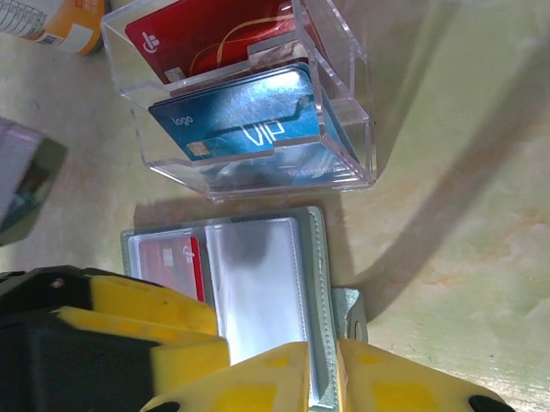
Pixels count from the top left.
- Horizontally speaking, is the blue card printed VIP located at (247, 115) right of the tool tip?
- no
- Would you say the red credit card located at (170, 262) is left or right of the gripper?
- left
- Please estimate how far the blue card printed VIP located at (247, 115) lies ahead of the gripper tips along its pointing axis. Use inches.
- 3.8 in
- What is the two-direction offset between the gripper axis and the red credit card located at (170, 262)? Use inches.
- left: 3.6 in, then down: 2.2 in
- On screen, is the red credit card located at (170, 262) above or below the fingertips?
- above
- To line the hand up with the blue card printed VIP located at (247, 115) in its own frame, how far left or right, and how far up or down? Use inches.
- left: 1.2 in, then up: 1.6 in
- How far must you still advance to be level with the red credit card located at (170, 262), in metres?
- 0.130 m
